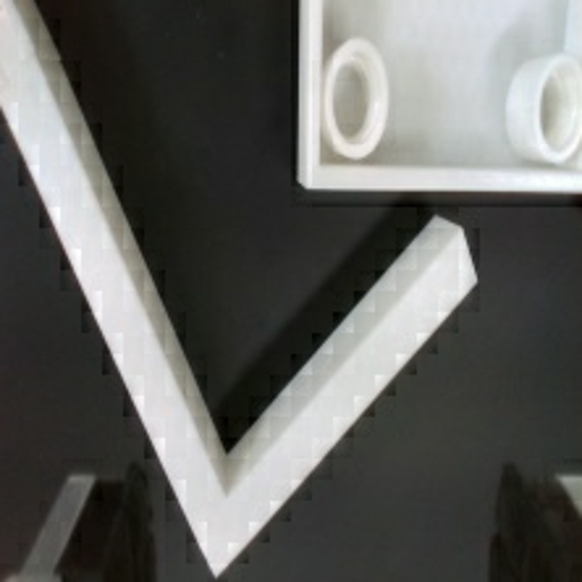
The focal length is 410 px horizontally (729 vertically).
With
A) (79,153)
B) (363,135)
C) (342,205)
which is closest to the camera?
(79,153)

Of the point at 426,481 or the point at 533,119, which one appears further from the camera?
the point at 426,481

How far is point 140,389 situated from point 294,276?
0.09m

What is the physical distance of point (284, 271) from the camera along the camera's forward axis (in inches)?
9.58

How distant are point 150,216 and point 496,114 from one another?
205 mm

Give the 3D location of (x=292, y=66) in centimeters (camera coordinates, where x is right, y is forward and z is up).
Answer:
(0.1, 22.9, 7.0)

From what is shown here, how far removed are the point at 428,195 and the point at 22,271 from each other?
0.23 metres

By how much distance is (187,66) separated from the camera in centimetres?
22.2

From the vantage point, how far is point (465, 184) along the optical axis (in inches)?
8.78

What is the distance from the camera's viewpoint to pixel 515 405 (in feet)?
0.91

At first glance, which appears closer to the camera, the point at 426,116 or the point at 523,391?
the point at 426,116

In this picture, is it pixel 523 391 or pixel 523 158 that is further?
pixel 523 391

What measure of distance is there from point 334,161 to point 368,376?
0.07 meters

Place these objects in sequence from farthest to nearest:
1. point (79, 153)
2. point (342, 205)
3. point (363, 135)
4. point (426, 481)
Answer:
point (426, 481) > point (342, 205) > point (363, 135) > point (79, 153)

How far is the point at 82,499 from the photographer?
7.6cm

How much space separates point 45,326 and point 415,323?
0.20 metres

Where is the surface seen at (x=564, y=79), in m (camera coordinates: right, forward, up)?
(0.154, 0.231, 0.067)

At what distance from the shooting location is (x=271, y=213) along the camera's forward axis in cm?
23.8

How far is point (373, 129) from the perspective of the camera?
21.4 cm

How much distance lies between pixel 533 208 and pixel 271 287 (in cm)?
16.9

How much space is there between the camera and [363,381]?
23.0 cm

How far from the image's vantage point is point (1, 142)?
0.21 m

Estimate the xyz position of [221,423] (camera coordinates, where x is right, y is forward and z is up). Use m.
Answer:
(-0.042, 0.249, -0.045)
